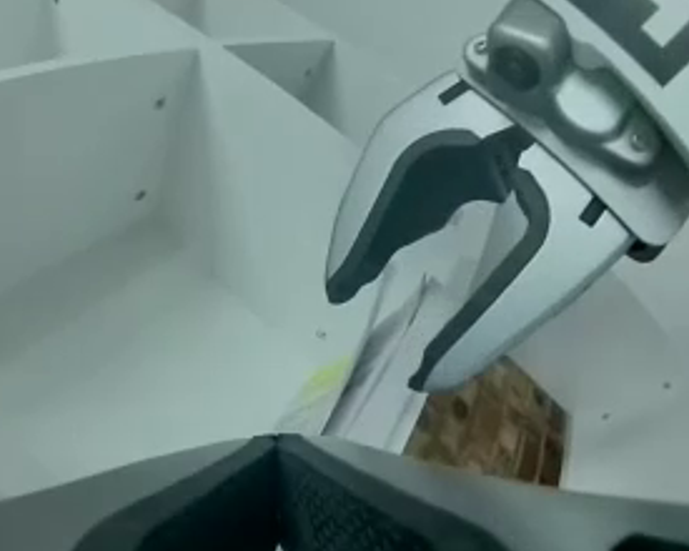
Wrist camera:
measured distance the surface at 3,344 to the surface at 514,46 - 43.8 cm
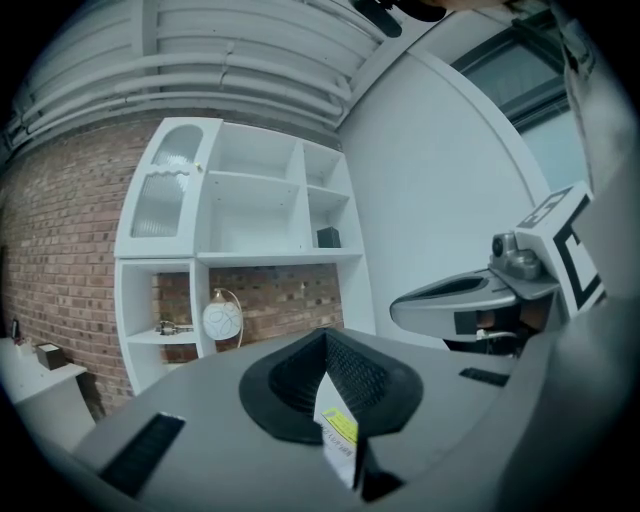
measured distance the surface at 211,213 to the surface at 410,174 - 113.7 cm
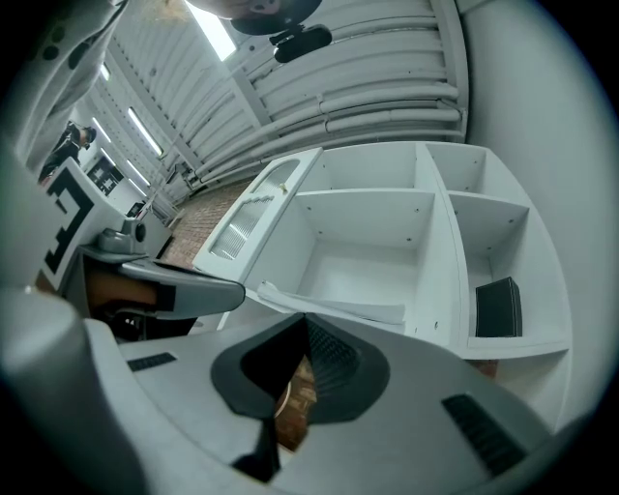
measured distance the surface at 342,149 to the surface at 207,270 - 67.4 cm
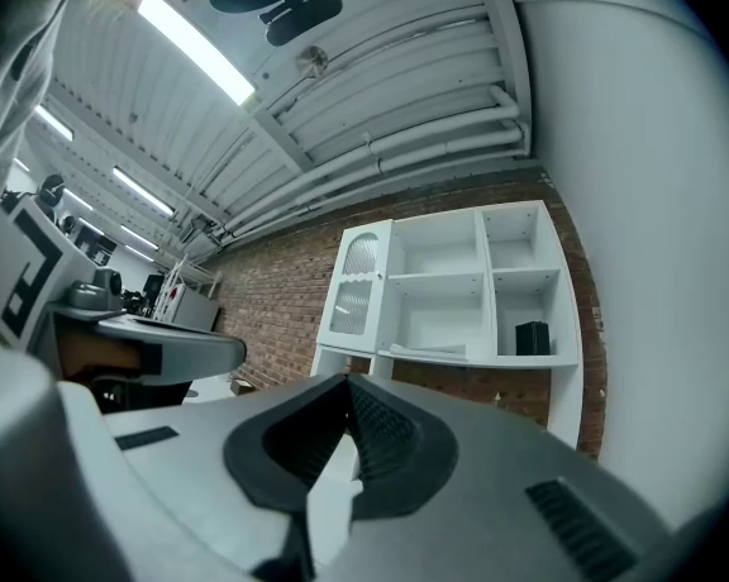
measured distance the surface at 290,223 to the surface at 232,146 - 112.3 cm
